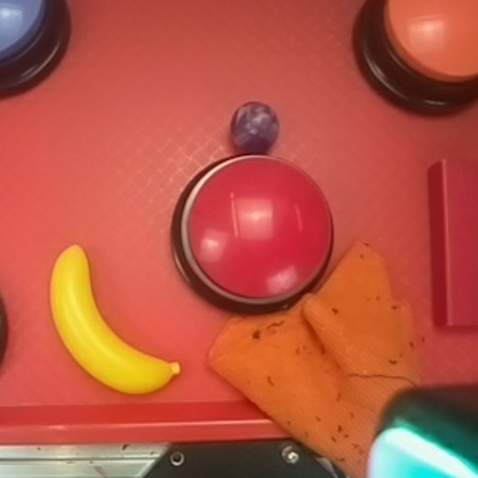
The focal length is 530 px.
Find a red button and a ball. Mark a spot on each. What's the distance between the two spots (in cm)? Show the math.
Red button: pixel (258, 231), depth ≈ 26.3 cm
Ball: pixel (251, 126), depth ≈ 27.1 cm
Difference in the image plane ≈ 5.5 cm
Depth difference = 27.1 - 26.3 = 0.8 cm
Distance = √(difference in the image plane² + depth difference²) = √(5.5² + 0.8²) = 5.6 cm
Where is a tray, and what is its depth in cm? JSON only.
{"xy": [148, 88], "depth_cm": 29.8}
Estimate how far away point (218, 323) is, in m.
0.288
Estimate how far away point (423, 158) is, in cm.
29.7
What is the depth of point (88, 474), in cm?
28.3
